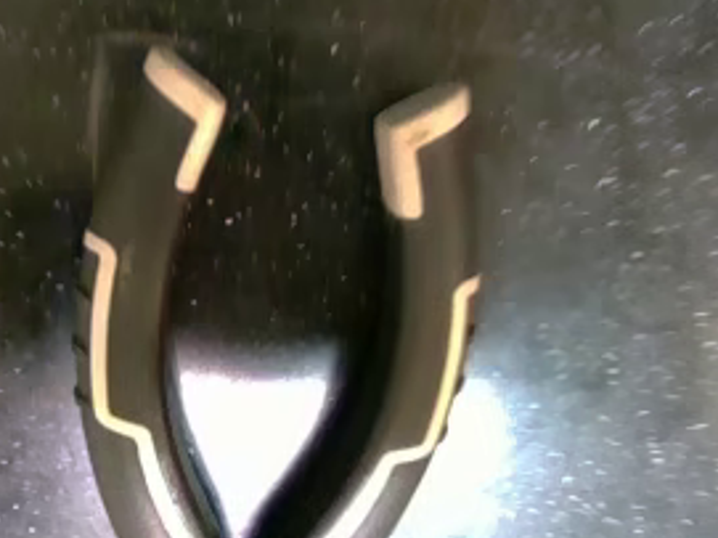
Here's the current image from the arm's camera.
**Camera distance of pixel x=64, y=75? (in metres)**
0.12 m

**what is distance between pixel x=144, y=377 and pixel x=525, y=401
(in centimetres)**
6 cm

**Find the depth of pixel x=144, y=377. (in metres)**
0.12 m

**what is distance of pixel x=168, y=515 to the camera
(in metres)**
0.12 m

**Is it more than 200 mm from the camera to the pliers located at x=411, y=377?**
No

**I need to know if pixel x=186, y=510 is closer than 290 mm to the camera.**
Yes

